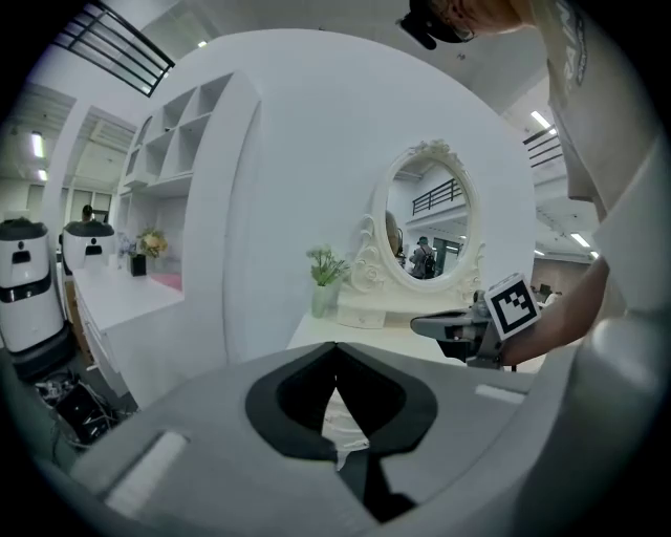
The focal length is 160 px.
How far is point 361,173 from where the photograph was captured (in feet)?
2.184

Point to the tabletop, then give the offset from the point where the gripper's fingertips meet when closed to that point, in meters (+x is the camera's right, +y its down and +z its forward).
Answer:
(388, 329), offset (0.193, 0.195, 0.465)

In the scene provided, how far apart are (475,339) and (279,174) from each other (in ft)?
2.951

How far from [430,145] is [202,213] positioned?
1080 millimetres

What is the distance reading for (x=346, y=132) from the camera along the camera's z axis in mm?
646

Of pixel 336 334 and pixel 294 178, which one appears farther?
pixel 294 178

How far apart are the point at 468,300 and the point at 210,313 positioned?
4.357 ft

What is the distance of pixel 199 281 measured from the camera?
606 mm

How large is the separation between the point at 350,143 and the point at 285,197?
1.361 ft

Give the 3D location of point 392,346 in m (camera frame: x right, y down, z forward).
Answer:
(0.182, 0.263, 0.467)

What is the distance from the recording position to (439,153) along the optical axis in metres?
0.571

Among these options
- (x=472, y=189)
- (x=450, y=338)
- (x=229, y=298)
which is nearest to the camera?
(x=450, y=338)

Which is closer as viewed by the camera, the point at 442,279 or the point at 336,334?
the point at 336,334

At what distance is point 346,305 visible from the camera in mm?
538

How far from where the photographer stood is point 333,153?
663 millimetres

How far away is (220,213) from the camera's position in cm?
67.8

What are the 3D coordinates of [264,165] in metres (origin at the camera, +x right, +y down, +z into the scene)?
(-0.369, -0.519, 0.689)

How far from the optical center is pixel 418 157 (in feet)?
1.951
